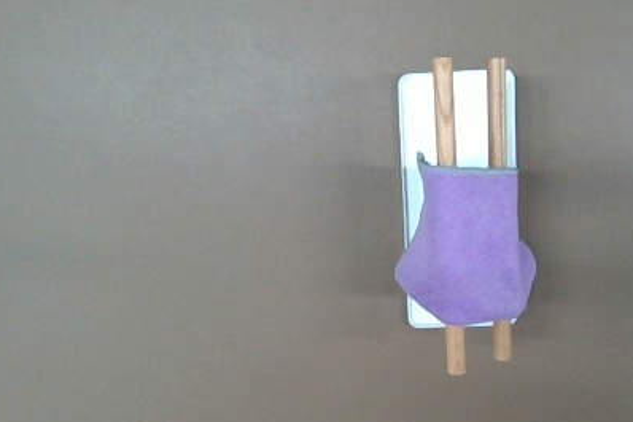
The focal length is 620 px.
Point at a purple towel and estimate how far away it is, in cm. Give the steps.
Pixel: (465, 268)
Edge pixels: (457, 324), (480, 169)
Apparent size = √((480 − 457)² + (324 − 169)²) = 157 px
Real size ≈ 11.8 cm
Depth = focal length × real size ÷ apparent size = 620 × 11.8 ÷ 157 = 46.6 cm
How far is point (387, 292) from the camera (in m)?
0.608
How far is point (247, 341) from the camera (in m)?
0.621
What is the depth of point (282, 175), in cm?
59.3
